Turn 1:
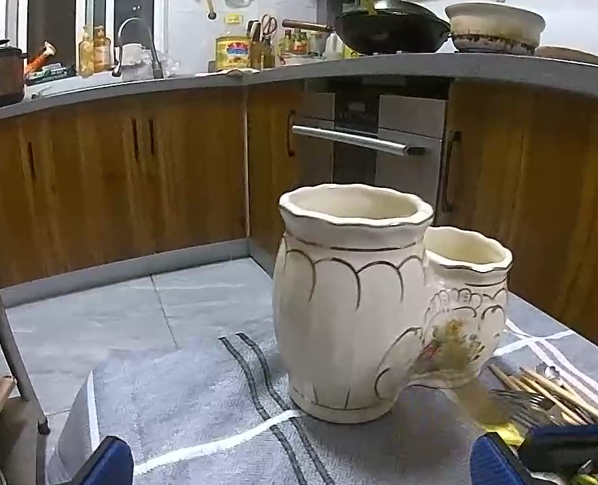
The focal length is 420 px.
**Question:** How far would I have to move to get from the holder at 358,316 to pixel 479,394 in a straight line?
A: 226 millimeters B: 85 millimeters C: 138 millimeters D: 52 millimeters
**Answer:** C

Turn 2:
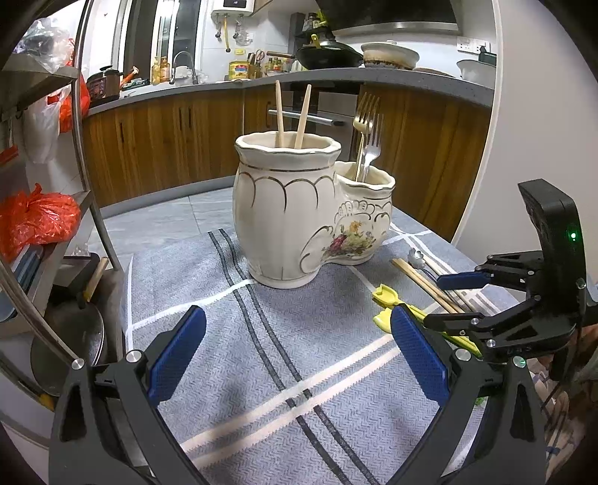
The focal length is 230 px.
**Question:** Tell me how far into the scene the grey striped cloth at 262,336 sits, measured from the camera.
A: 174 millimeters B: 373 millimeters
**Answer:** A

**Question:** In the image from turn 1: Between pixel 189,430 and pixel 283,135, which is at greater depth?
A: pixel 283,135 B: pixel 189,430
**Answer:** A

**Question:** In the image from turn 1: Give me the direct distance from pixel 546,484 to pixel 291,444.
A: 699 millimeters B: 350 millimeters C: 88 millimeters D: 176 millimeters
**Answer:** D

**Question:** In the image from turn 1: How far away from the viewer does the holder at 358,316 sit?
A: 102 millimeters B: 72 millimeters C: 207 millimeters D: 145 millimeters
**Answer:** C

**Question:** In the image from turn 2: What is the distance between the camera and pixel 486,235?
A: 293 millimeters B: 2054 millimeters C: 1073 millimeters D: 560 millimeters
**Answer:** A

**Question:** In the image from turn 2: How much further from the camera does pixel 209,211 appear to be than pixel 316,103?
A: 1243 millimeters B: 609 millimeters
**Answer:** B

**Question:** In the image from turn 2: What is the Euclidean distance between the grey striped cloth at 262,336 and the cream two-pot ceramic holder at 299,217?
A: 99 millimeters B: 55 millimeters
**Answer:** A

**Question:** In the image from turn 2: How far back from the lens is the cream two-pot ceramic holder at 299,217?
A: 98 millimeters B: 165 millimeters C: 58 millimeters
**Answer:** B

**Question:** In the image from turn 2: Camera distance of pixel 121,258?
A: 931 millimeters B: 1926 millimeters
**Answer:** A

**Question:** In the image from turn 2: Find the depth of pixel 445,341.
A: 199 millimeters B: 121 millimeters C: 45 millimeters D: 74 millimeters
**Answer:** D

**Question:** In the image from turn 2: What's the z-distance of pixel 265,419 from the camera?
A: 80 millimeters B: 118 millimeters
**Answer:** B

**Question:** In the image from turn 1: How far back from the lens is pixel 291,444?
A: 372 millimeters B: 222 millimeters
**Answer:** B

